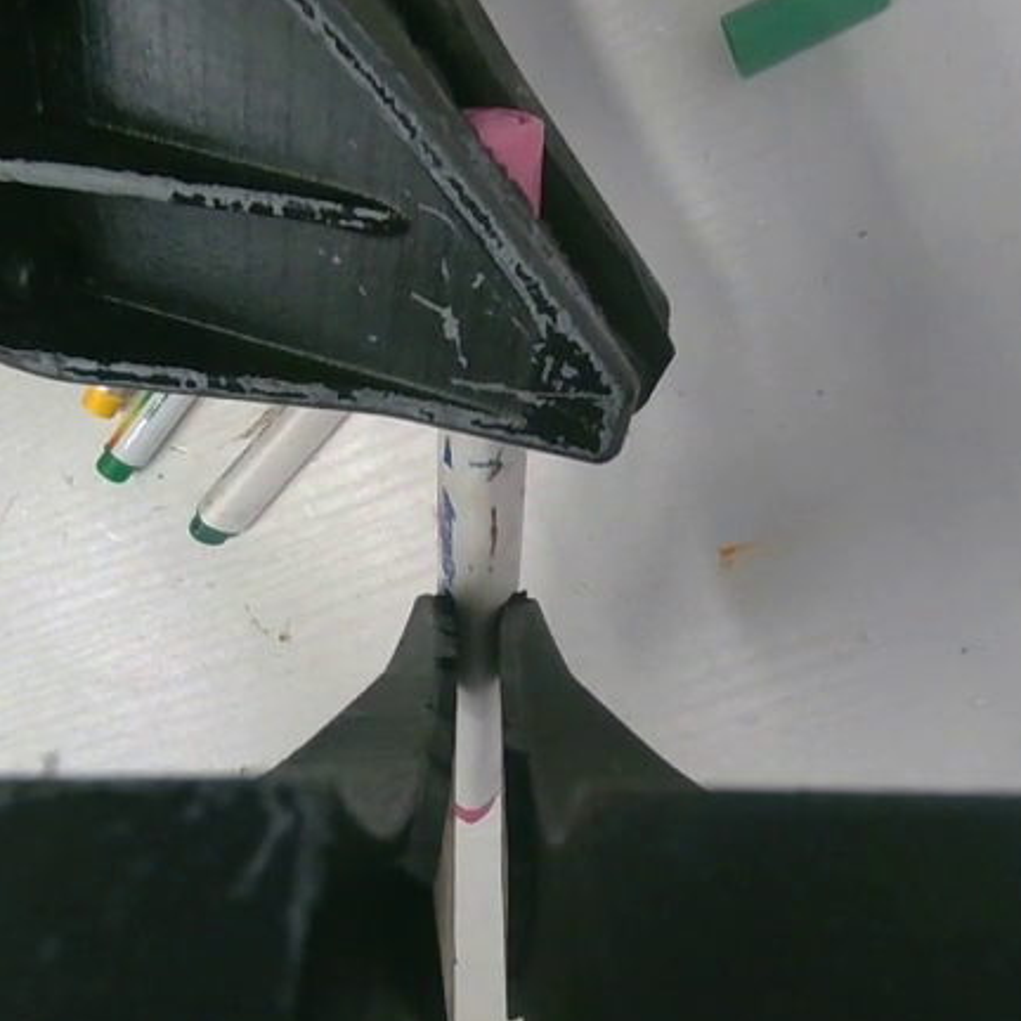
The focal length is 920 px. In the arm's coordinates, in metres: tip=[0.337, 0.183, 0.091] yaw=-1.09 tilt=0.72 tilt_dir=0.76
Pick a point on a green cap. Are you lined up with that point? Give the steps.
Green cap: pixel (823, 5)
Going straight down, the gripper lands at: (560, 528)
Gap right in the image ~ 0.051 m
Gap up in the image ~ 0.107 m
Image right, in the arm's axes = (cos(yaw), sin(yaw)) = (cos(-1.09), sin(-1.09)) = (0.462, -0.887)
Image up, in the arm's axes = (-sin(yaw), cos(yaw)) = (0.887, 0.462)
Move = gap right * image right + gap up * image up = 0.051 * (0.462, -0.887) + 0.107 * (0.887, 0.462) = (0.118, 0.004) m
Goal = tip + move = (0.337, 0.183) + (0.118, 0.004) = (0.455, 0.187) m
Length of the move = sqrt(0.118**2 + 0.004**2) = 0.118 m
Lined up (within 0.02 m)? 0.118 >= 0.02, so no
